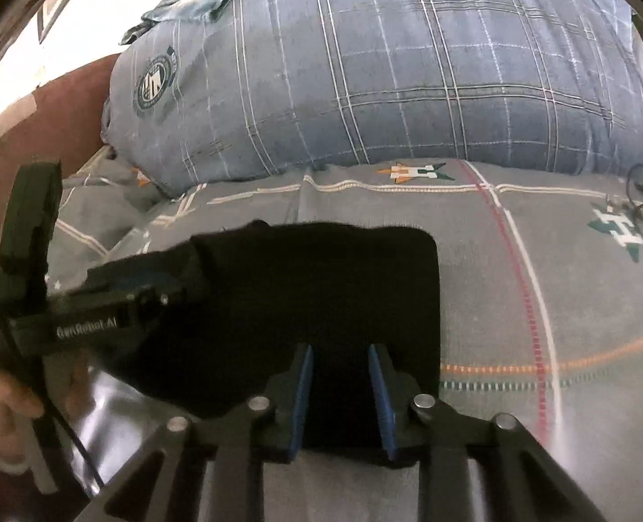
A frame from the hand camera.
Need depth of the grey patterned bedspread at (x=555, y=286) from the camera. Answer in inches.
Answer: About 5.2 in.
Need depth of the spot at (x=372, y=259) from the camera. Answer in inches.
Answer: About 6.1 in.
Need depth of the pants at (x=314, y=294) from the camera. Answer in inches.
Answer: About 5.9 in.
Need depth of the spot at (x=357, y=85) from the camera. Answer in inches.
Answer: About 13.4 in.
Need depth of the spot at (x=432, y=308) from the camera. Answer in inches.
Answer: About 5.2 in.
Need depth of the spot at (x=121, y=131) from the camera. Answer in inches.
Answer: About 19.1 in.
